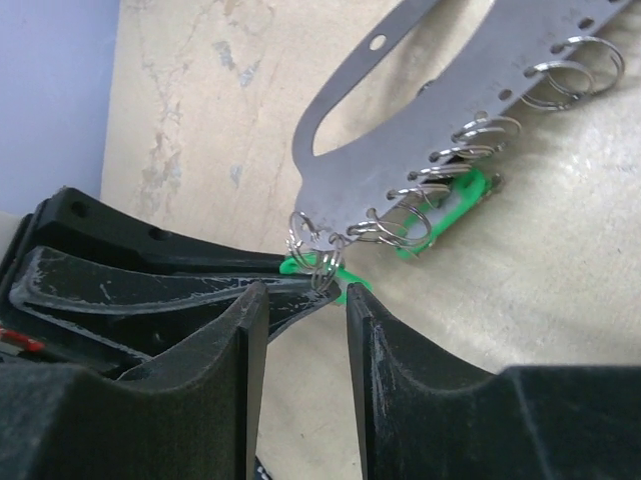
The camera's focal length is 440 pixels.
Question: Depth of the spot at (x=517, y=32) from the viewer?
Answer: Approximately 15.4 centimeters

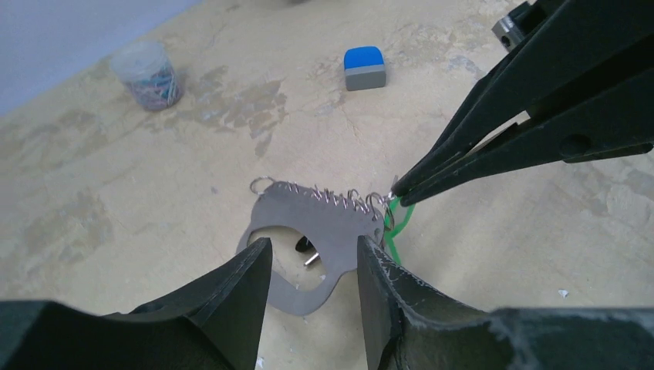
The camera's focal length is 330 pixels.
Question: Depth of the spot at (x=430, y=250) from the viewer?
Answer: Approximately 25.0 centimeters

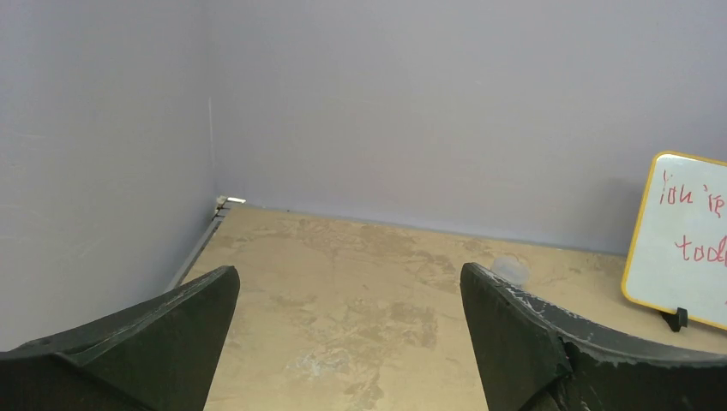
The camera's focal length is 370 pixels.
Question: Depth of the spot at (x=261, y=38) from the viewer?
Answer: Approximately 62.8 centimeters

